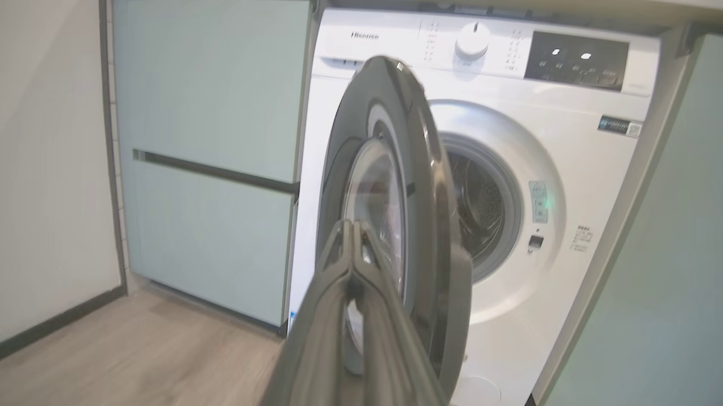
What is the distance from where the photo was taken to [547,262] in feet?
1.73

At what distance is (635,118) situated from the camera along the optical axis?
429 mm

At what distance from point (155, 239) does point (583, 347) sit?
1.11 metres

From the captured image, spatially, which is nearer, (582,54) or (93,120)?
(582,54)

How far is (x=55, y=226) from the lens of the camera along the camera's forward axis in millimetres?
687

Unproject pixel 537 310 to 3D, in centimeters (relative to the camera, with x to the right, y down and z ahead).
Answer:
(34.9, 23.0, 54.4)

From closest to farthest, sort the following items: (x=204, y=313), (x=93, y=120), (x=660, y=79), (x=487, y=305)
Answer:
(x=660, y=79) < (x=487, y=305) < (x=93, y=120) < (x=204, y=313)

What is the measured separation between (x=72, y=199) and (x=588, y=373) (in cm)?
130.1

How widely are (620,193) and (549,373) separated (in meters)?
0.41

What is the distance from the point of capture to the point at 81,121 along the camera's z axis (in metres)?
0.69

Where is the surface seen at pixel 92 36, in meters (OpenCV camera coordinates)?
(-0.674, -0.397, 0.661)

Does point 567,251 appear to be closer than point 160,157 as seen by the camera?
Yes

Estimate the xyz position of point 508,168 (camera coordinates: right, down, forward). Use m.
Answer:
(0.273, -0.049, 0.515)

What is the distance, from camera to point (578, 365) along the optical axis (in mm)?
552

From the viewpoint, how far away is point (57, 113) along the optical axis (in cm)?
64.0

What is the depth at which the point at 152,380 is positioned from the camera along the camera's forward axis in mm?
649

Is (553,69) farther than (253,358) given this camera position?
No

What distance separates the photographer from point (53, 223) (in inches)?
26.91

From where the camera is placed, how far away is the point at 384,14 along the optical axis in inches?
19.84

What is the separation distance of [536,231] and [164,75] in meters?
0.90

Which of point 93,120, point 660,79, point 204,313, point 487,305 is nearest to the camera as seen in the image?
point 660,79

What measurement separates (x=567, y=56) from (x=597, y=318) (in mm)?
488

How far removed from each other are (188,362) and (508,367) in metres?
0.79
